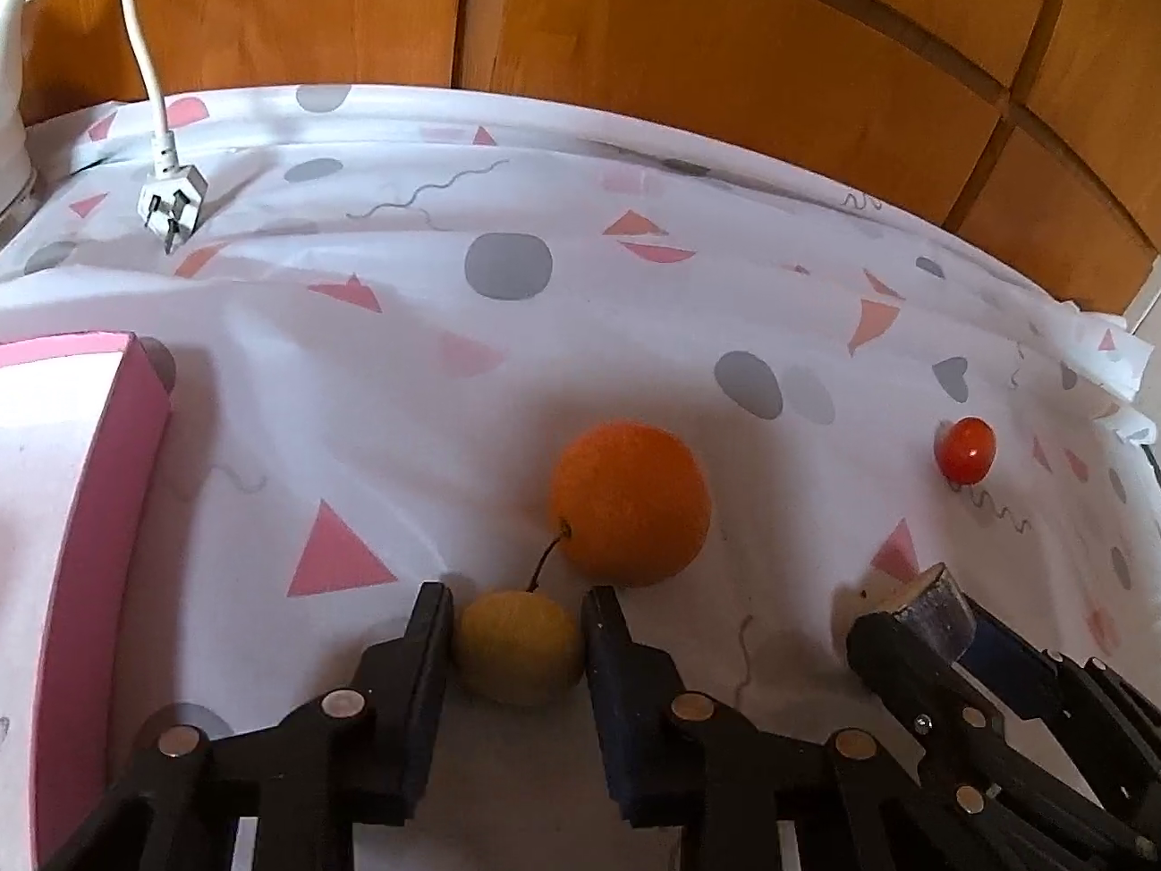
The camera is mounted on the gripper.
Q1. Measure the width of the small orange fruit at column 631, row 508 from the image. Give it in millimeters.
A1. Approximately 37 millimeters

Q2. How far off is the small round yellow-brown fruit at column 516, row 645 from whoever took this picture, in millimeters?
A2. Approximately 106 millimeters

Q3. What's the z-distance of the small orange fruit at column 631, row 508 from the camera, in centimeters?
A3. Approximately 11.8 centimeters

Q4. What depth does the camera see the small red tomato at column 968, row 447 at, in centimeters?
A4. Approximately 17.6 centimeters

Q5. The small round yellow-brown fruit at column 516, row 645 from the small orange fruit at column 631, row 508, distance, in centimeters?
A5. Approximately 3.8 centimeters

